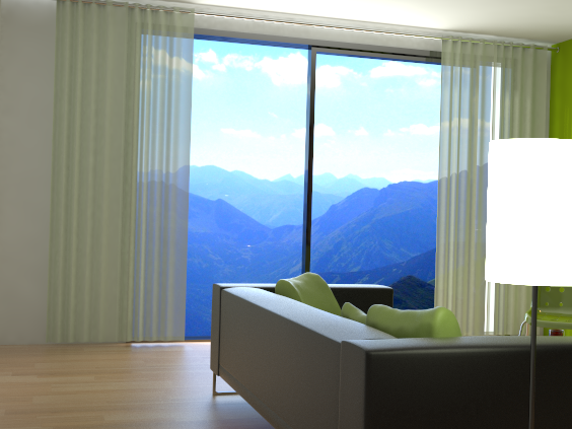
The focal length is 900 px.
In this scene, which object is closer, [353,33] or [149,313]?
[149,313]

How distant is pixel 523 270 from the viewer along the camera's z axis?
2382 mm

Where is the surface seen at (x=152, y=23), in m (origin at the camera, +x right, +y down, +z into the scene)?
(-1.02, -1.46, 7.00)

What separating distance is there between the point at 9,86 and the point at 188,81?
130 centimetres

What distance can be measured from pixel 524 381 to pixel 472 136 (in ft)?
16.9

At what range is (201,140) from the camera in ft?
44.2

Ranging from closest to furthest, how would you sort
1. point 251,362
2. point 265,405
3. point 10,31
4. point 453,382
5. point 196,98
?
1. point 453,382
2. point 265,405
3. point 251,362
4. point 10,31
5. point 196,98

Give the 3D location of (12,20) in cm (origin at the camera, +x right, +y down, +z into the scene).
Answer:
(-202, -144, 684)

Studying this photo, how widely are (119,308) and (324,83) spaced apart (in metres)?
7.56

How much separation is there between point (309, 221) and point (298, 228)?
6.28 m

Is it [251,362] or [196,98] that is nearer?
[251,362]

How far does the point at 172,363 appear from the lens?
241 inches

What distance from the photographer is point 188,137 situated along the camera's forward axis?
703 cm

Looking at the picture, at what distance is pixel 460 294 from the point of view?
7647 mm

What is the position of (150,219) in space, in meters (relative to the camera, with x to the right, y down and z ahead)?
(-1.03, 0.04, 6.99)

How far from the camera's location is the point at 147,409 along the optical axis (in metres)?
4.70

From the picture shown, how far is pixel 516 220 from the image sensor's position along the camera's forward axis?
2.40 metres

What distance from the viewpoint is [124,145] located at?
22.8 feet

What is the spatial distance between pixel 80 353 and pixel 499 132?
12.8 ft

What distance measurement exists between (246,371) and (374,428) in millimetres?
1636

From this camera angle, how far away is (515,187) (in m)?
2.40

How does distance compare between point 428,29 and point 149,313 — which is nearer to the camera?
point 149,313

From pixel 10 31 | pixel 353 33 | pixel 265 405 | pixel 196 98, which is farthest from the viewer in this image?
pixel 196 98
